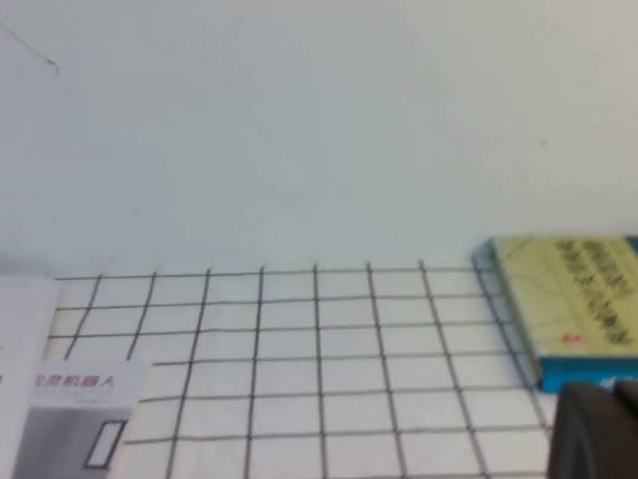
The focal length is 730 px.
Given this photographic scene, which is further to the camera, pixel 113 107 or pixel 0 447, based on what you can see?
pixel 113 107

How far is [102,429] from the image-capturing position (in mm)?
487

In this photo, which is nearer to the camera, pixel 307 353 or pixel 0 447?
pixel 0 447

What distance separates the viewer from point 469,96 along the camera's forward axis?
1.943ft

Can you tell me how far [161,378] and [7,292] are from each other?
182mm

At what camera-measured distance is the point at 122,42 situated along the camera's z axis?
0.56 metres

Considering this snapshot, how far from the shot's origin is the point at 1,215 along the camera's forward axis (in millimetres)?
629

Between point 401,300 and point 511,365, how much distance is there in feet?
0.37

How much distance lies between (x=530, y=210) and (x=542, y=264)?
0.189ft

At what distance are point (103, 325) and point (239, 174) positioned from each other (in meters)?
0.17

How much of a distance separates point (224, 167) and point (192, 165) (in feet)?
0.09

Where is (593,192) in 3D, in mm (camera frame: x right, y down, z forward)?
(240, -41, 642)

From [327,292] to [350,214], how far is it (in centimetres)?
7.3

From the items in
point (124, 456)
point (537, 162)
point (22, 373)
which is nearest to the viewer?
point (124, 456)

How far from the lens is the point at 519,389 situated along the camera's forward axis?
1.683ft

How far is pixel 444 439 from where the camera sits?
47.2cm

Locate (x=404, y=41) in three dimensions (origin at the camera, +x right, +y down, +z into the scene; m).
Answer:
(0.067, -0.154, 0.567)

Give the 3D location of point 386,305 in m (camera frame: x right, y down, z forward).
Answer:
(0.057, 0.055, 0.607)

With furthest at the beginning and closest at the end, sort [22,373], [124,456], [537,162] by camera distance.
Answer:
[537,162]
[22,373]
[124,456]

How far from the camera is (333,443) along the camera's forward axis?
1.545ft

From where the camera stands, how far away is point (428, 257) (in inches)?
26.32

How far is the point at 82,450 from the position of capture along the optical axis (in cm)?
46.9
